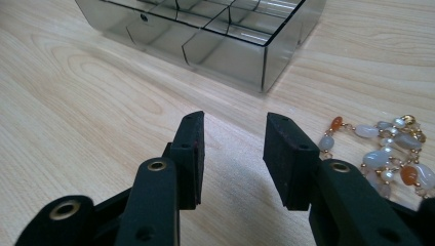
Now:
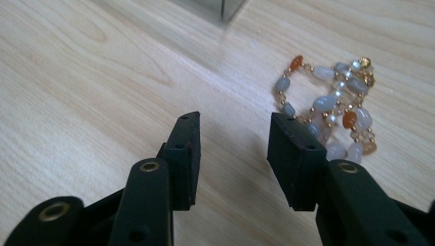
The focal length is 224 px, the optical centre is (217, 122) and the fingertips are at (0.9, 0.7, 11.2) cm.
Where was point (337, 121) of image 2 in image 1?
[395, 178]
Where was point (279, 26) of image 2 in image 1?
[313, 94]
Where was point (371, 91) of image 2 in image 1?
[426, 147]
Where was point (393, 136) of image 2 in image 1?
out of view
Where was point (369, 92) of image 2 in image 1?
[424, 148]
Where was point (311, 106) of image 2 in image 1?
[361, 163]
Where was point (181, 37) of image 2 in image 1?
[225, 107]
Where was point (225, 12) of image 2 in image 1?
[264, 85]
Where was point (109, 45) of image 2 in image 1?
[164, 117]
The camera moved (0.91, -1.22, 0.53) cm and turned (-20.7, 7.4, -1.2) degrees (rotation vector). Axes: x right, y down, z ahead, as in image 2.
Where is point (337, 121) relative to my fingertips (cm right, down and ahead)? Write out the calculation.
Match in image 1: (395, 178)
Lens distortion: small
Without the rotation = (395, 178) rotated by (20.7, -7.4, 1.2) degrees = (348, 98)
Shift in y = 98 - 121 = -23 px
Pixels from centre = 98 - 122 = -24 px
Depth = (focal length × move down - pixels from centre × move ahead) / shift = (224 × (-1.22) - (-24) × 0.53) / (-23) = (-273.28 - (-12.72)) / (-23) = -260.56 / (-23) = 11.3 cm
Right of the camera = (x - centre x) × depth / focal length = (337 - 217) × 11.3 / 224 = 6.1 cm
Down from the camera = (y - centre y) × depth / focal length = (121 - 122) × 11.3 / 224 = -0.1 cm
From the fingertips = (right, down, depth) - fingertips = (6.1, -0.1, 11.3) - (0.9, 0.7, 11.2) = (5.2, -0.8, 0.1) cm
Between the fingers? no
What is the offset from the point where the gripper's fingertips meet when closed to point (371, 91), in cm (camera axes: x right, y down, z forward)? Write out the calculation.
Match in image 1: (426, 147)
Lens distortion: small
Without the rotation = (426, 147) rotated by (20.7, -7.4, 1.2) degrees = (381, 70)
Shift in y = 70 - 91 = -21 px
Pixels from centre = 70 - 122 = -52 px
Depth = (focal length × move down - pixels from centre × move ahead) / shift = (224 × (-1.22) - (-52) × 0.53) / (-21) = (-273.28 - (-27.56)) / (-21) = -245.72 / (-21) = 11.7 cm
Right of the camera ≈ 8.2 cm
Down from the camera ≈ -1.6 cm
From the fingertips = (right, down, depth) - fingertips = (8.2, -1.6, 11.7) - (0.9, 0.7, 11.2) = (7.3, -2.3, 0.5) cm
Between the fingers? no
